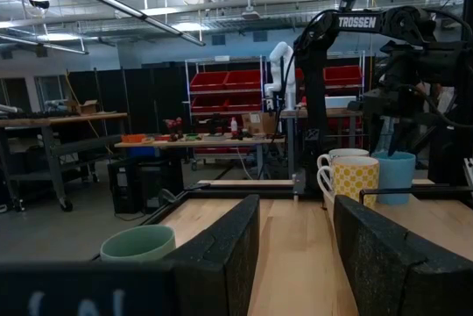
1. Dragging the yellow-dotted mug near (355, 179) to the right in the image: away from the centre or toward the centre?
Away from the centre.
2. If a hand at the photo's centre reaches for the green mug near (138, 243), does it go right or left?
Left.
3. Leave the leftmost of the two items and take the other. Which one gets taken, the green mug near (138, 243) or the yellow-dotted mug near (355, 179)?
The yellow-dotted mug.
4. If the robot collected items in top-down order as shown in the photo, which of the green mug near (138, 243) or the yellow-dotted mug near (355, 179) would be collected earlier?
The yellow-dotted mug.
